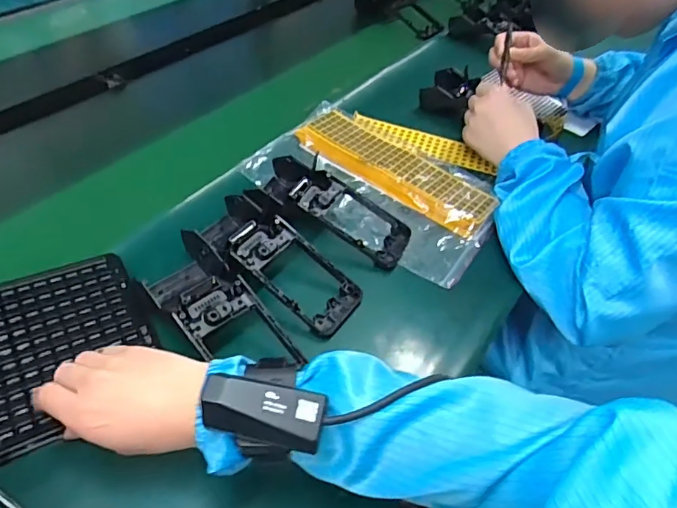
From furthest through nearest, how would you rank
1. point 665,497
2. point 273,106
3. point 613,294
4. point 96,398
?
1. point 273,106
2. point 613,294
3. point 96,398
4. point 665,497

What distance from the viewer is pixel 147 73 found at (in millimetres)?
833

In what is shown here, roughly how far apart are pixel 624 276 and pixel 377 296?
0.756ft

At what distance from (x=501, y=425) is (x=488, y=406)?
0.01 m

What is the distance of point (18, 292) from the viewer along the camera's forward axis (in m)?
0.45

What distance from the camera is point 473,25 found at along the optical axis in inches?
38.95

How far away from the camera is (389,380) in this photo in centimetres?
32.8

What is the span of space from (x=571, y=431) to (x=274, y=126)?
0.61m

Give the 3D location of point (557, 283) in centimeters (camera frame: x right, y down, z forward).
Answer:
(22.5, 3.1, 55.2)

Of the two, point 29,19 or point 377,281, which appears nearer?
point 377,281

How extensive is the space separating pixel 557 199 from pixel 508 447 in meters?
0.38

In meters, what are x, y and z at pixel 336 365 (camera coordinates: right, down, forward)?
(-0.001, 0.071, 0.329)

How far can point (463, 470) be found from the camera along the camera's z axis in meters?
0.28

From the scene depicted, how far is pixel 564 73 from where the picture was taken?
2.535 feet

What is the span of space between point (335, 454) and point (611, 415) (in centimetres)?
15.1

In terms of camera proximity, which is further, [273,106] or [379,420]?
[273,106]

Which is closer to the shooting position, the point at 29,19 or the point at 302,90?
the point at 302,90

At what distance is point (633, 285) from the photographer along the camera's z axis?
0.50 metres

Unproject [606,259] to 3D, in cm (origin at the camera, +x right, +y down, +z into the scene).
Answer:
(25.4, 0.6, 51.1)

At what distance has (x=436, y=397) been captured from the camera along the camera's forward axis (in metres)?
0.30

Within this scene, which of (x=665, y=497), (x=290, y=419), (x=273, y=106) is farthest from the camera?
(x=273, y=106)

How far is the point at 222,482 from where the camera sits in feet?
1.25

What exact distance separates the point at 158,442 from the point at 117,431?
28 mm
